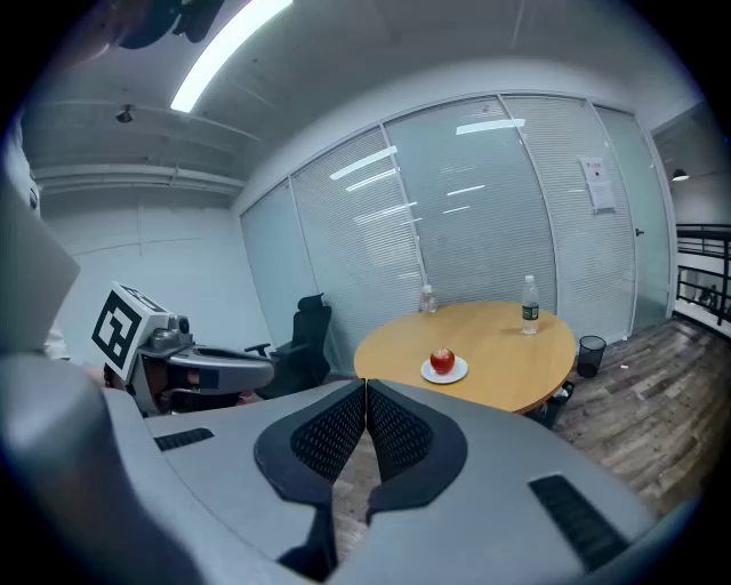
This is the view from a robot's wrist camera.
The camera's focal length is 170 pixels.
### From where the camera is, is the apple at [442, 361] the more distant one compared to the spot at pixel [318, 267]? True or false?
False.

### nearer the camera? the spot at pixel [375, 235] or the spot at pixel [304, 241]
The spot at pixel [375, 235].

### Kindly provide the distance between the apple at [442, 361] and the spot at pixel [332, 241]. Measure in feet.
4.5 ft.

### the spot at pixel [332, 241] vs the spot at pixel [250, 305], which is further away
The spot at pixel [250, 305].

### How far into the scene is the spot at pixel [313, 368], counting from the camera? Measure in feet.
4.1 ft.

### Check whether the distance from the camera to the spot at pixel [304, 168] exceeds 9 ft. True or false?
False.

